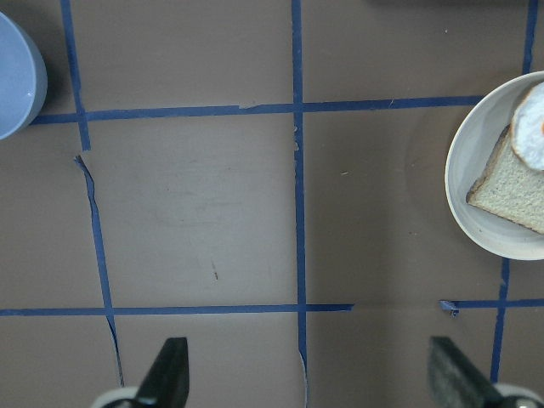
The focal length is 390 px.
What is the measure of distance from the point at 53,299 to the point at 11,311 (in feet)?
0.20

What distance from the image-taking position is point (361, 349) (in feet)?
1.64

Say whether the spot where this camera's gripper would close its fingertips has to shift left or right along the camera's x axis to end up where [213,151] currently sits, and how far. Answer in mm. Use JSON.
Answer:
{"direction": "left", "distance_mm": 82}

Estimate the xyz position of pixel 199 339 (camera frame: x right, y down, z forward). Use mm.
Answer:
(-96, 172, 507)

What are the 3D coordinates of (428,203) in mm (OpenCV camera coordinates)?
(177, -2, 453)

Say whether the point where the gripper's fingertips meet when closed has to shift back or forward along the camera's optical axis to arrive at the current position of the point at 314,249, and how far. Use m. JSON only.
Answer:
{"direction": "forward", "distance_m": 0.312}

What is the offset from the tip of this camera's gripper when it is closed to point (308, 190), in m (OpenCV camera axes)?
(0.028, -0.075, 0.296)

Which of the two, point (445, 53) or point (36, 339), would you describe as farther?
point (36, 339)

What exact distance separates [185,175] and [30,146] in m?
0.18

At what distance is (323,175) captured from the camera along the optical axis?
451 millimetres

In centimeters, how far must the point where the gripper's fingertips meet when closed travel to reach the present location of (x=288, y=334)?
35.6

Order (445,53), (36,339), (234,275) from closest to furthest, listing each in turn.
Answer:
(445,53), (234,275), (36,339)

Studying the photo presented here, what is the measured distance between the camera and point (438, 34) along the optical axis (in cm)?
41.1

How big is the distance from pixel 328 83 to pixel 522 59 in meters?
0.20

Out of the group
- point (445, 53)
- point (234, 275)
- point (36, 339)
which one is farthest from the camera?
point (36, 339)

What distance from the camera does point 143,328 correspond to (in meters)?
0.51

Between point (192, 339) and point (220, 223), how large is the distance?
0.527 feet

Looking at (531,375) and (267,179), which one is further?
(531,375)

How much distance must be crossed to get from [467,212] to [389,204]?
85mm

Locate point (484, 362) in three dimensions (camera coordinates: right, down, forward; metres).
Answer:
(0.266, 0.199, 0.497)

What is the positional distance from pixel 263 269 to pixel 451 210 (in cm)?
22.4

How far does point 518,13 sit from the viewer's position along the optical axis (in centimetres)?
40.2

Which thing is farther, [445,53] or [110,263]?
[110,263]

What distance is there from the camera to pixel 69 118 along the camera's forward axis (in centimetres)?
44.8

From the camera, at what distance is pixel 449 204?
42.0cm

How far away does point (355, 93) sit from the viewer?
0.43 m

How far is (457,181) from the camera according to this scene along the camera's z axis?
436 mm
